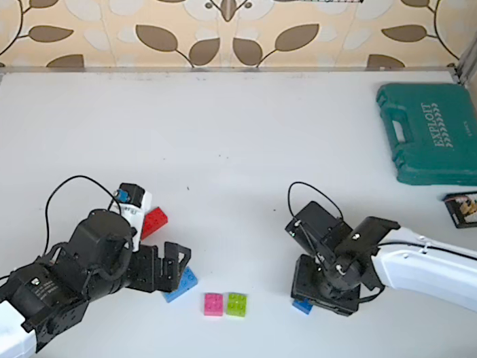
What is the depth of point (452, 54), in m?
1.228
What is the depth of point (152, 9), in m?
1.128
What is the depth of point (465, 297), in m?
0.526
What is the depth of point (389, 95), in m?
1.118
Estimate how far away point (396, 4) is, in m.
1.113
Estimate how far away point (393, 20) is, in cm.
113.9
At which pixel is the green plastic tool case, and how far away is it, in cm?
(436, 132), 104.4 cm
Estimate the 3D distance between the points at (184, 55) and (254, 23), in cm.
19.4
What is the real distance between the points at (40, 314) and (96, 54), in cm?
78.9
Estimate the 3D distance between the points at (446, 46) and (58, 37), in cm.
93.5
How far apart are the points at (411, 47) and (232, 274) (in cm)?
70.3
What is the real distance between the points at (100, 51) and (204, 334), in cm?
69.3
